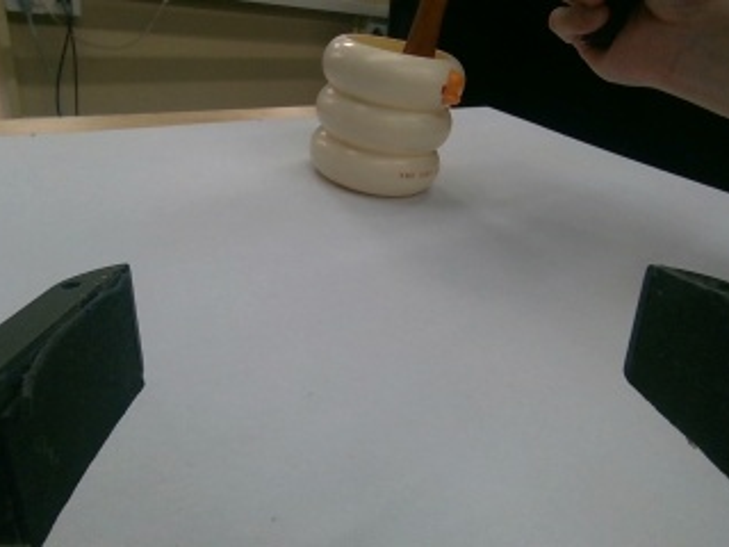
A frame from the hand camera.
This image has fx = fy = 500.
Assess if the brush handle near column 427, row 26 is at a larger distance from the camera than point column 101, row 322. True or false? True
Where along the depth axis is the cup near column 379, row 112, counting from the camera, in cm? 33.9 centimetres
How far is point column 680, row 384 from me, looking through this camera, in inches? 3.4 inches
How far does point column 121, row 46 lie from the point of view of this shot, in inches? 54.0 inches
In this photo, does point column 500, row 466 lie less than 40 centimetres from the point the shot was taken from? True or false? True
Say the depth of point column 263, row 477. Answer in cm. 15.8 centimetres
